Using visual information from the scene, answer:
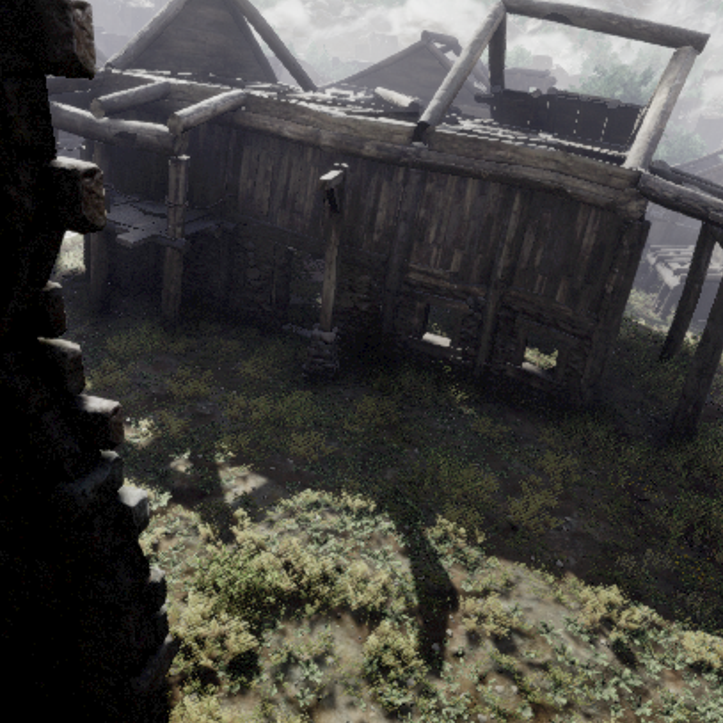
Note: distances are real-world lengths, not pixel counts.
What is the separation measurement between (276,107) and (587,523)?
11.3 meters

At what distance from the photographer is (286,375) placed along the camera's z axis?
1329 cm

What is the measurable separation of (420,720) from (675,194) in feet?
33.2

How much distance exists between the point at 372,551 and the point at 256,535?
1760 millimetres

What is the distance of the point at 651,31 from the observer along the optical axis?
1399 cm

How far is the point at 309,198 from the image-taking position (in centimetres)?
1410

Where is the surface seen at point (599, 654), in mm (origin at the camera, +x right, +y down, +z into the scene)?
(3113, 3847, 7475)

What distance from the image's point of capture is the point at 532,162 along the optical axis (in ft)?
39.2

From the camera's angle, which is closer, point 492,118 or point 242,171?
point 242,171

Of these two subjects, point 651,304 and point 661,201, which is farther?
point 651,304

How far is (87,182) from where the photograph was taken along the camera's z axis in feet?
11.0

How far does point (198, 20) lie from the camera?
18.2 metres

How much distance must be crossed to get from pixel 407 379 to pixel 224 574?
6.92 metres

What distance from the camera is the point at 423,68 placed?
27.7 meters

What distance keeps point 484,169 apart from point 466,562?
8.04 metres

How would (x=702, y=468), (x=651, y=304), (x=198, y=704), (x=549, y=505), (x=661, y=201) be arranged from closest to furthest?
(x=198, y=704) < (x=549, y=505) < (x=661, y=201) < (x=702, y=468) < (x=651, y=304)

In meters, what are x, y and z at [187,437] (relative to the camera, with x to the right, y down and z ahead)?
(-3.31, 1.44, 10.63)

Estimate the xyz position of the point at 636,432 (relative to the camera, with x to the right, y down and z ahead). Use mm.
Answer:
(6064, 1572, 12708)

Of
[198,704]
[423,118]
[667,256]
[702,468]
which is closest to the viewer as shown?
[198,704]

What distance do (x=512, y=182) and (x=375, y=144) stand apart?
3199mm

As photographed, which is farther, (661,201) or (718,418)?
(718,418)

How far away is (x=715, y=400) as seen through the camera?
48.8 feet

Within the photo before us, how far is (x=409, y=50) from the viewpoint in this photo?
27427mm
